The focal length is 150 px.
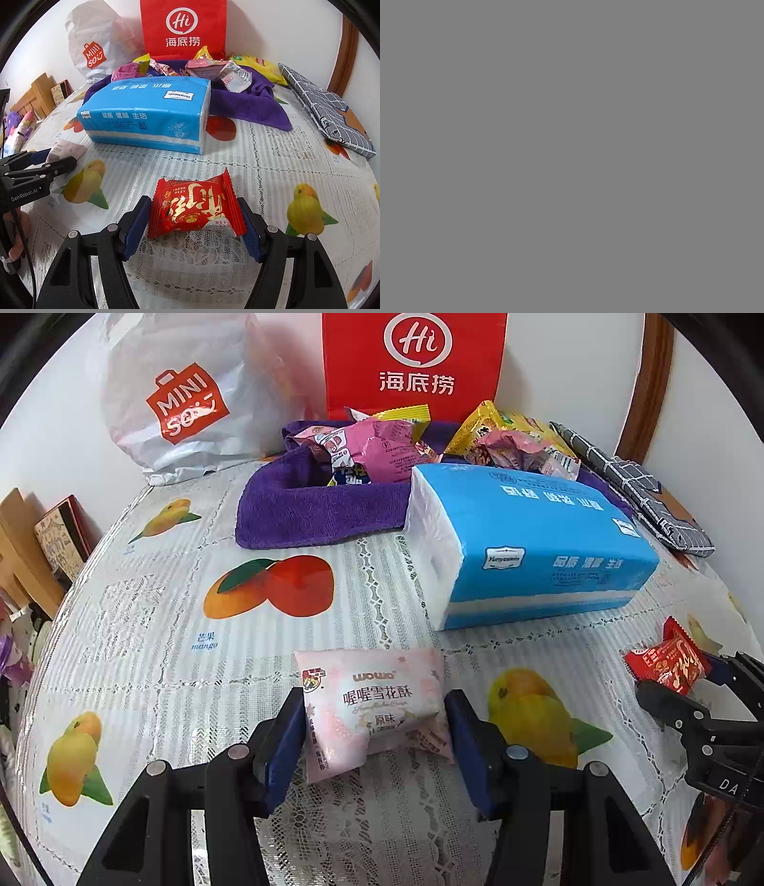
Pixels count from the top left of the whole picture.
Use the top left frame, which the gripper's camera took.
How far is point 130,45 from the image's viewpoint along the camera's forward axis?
0.306 meters

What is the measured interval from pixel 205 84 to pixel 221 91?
4.1cm

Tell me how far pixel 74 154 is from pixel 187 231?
0.184m

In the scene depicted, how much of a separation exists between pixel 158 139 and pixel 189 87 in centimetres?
6.1

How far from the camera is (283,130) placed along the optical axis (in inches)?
7.36

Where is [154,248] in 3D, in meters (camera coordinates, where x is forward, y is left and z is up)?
(0.093, 0.029, -0.065)

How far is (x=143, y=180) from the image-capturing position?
0.136 meters

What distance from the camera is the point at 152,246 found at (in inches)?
3.71

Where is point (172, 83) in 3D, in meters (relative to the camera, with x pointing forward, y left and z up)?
(0.140, 0.022, 0.082)

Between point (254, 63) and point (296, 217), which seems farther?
point (254, 63)

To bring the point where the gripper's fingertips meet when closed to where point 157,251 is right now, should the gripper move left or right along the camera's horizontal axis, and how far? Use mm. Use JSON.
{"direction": "left", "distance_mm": 27}

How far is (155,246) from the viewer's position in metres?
0.094

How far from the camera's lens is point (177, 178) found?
0.455 feet

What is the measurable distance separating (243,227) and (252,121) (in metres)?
0.160

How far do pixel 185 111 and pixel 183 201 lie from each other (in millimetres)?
70

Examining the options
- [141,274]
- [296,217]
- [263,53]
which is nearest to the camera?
[141,274]

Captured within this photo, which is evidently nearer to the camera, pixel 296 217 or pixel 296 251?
pixel 296 251

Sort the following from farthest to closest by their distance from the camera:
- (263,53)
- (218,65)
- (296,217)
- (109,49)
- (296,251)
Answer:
(263,53) → (109,49) → (218,65) → (296,217) → (296,251)

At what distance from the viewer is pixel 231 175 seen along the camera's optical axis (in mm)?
140

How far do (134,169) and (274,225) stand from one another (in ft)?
0.478

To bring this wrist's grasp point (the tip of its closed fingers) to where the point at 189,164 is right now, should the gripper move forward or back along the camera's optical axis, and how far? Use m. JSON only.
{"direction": "forward", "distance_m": 0.020}

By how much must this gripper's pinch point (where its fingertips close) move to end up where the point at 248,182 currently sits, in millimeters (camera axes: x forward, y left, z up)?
(5, -53, 16)

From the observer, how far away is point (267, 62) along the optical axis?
13.04 inches

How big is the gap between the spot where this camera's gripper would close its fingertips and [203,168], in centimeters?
3.5

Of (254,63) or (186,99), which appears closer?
(186,99)

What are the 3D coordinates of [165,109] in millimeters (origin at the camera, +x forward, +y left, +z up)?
(117, 23, 44)

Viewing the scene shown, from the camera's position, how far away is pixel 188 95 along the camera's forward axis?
0.127 metres
